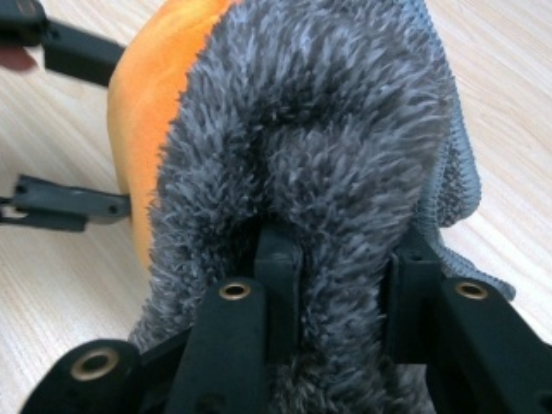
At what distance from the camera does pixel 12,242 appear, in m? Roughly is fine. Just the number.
0.20
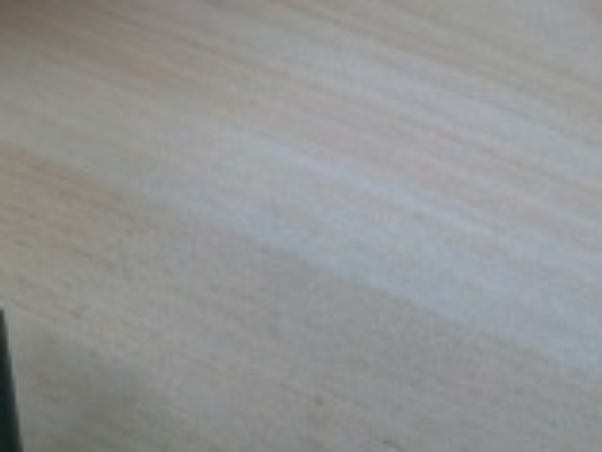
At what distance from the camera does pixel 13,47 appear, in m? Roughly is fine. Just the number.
0.13
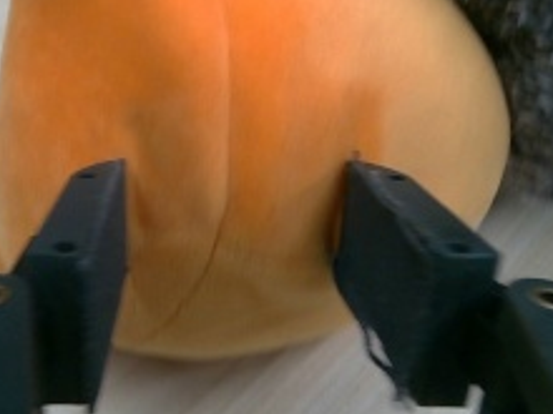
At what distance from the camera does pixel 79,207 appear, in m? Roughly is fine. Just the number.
0.08
